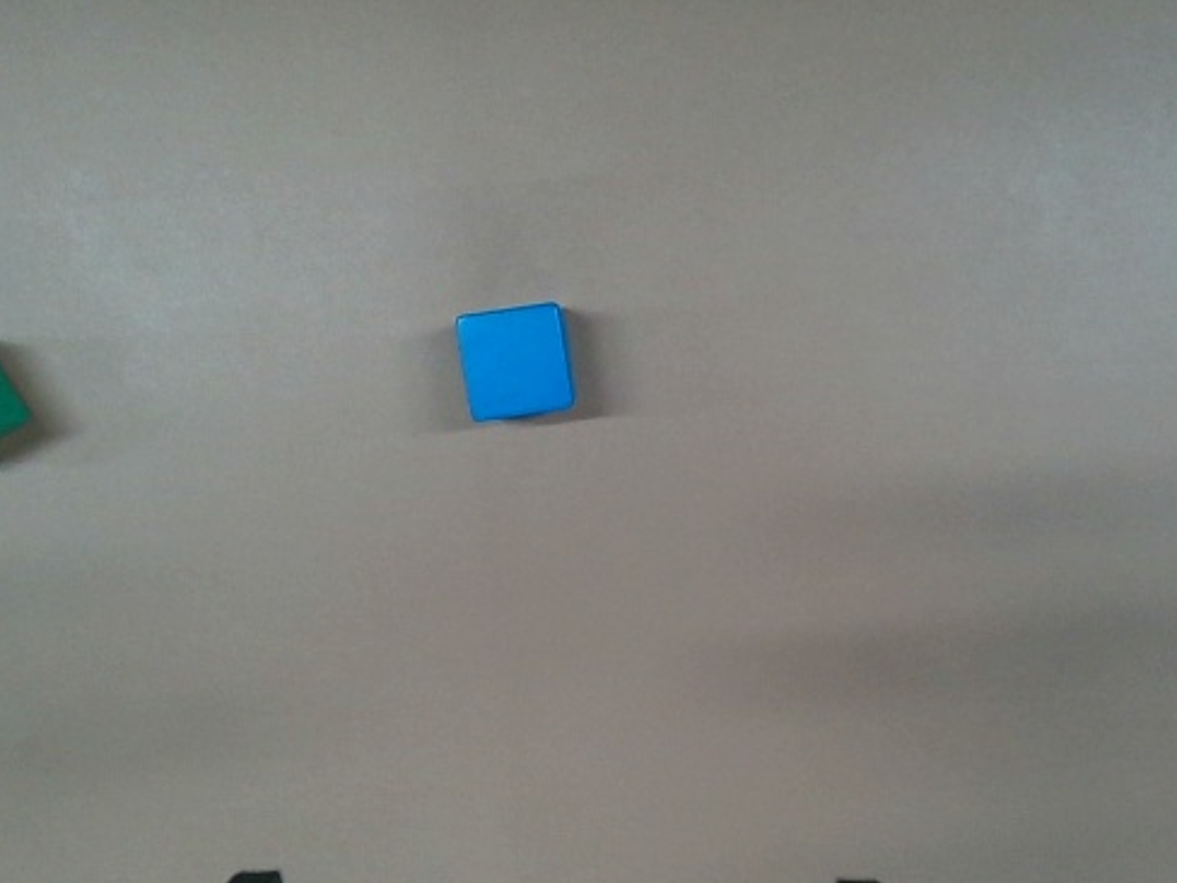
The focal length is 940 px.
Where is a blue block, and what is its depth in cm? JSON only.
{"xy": [514, 351], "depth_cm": 43.4}
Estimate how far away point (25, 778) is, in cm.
52.7
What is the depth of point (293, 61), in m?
0.448
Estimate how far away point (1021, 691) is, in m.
0.525
